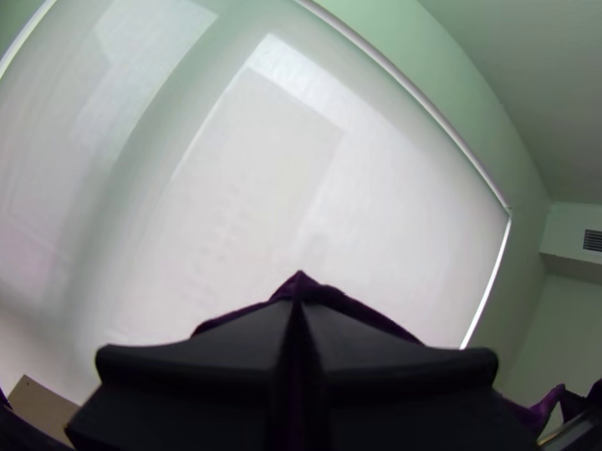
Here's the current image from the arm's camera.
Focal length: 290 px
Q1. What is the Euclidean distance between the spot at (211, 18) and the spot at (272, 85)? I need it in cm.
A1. 24.3

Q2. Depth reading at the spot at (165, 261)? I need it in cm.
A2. 57.2

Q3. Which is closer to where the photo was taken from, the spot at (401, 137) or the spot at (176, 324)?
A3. spot at (176, 324)

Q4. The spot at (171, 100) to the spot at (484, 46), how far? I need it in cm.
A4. 105.9

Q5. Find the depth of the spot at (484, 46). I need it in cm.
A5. 75.1

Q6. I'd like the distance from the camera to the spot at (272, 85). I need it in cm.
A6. 62.8

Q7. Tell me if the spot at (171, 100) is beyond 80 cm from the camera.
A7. No.

